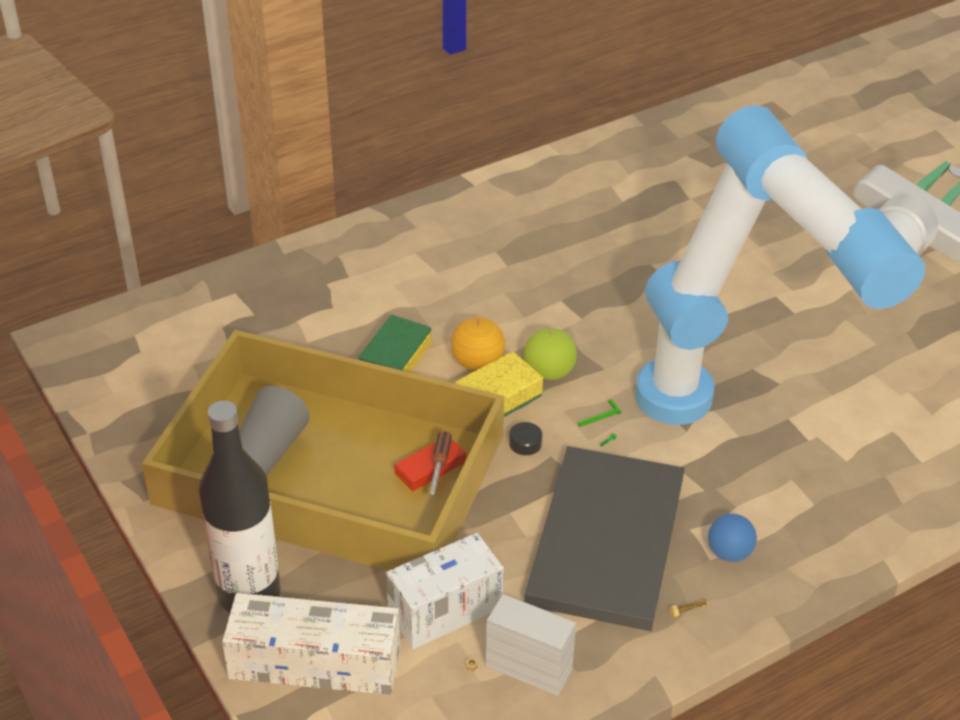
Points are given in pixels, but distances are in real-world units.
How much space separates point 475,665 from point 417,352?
0.51 m

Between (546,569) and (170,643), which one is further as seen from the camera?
(170,643)

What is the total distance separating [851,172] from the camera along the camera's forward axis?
8.042ft

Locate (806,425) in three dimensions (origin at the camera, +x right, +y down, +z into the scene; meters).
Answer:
(0.433, 0.087, 2.032)

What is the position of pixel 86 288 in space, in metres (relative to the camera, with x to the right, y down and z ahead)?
(-0.850, -0.154, 3.308)

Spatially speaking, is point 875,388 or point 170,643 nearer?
point 875,388

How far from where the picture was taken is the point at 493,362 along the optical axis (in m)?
2.06

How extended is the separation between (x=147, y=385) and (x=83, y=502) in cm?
86.4

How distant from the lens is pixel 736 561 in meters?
1.84

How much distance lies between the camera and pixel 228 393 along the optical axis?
6.748 feet

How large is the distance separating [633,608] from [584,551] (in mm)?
100

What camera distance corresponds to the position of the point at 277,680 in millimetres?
1719

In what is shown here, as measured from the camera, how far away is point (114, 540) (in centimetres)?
279.0

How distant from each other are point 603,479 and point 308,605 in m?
0.42

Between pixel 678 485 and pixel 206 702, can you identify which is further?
pixel 206 702

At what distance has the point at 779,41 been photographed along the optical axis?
4078 mm

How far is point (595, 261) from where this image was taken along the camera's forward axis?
7.480 ft
